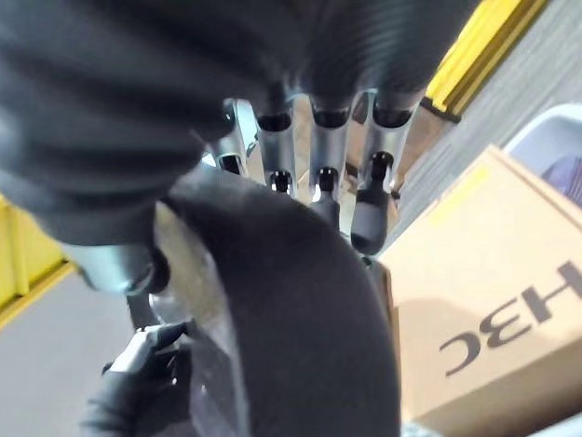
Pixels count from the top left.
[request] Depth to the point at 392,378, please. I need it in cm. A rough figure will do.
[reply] 9 centimetres or so.
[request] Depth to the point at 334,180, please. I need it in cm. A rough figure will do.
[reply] 14 centimetres or so.
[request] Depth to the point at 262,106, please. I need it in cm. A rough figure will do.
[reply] 10 centimetres or so.
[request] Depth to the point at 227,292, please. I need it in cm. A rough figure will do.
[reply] 7 centimetres or so.
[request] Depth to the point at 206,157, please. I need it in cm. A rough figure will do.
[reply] 16 centimetres or so.
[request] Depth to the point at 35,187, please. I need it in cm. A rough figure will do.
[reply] 6 centimetres or so.
